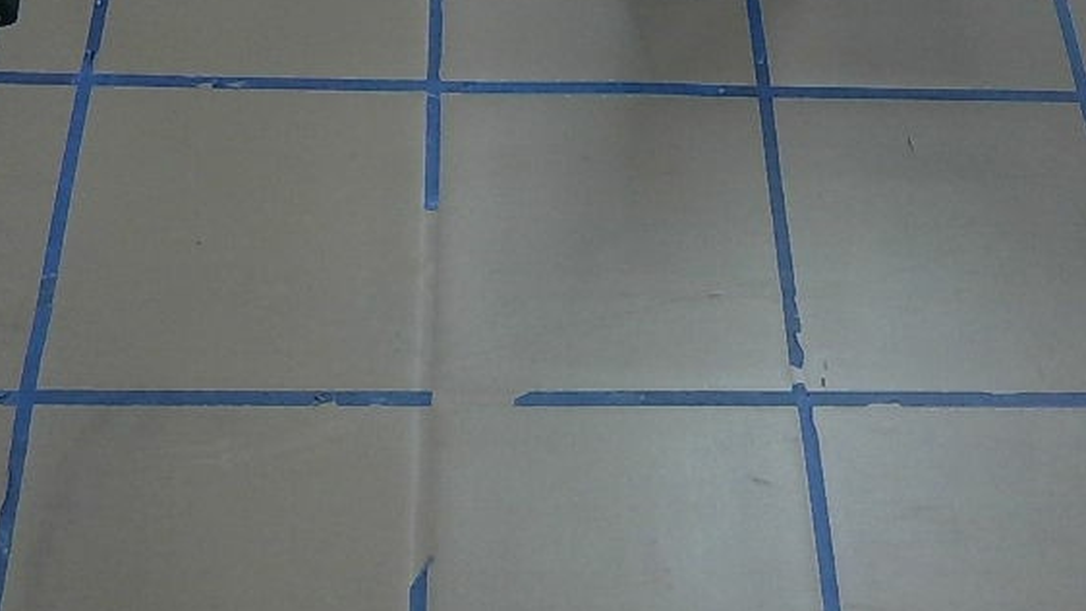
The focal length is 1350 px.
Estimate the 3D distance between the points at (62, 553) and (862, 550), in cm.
47.8
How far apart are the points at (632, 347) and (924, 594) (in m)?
0.23
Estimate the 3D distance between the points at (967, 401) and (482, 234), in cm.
33.5
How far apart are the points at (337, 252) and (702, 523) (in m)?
0.30
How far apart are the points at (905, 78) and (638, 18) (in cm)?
20.2
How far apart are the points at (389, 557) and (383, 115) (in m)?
0.31
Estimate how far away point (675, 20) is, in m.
1.01
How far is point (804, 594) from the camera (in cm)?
80.2
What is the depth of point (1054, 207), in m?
0.94
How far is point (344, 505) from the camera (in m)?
0.82
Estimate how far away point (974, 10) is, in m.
1.03
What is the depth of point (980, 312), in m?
0.90
